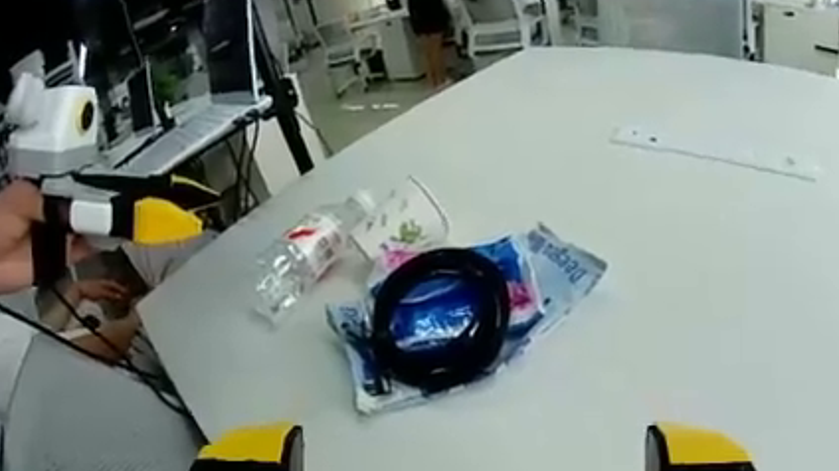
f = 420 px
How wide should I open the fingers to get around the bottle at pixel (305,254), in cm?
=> 5 cm
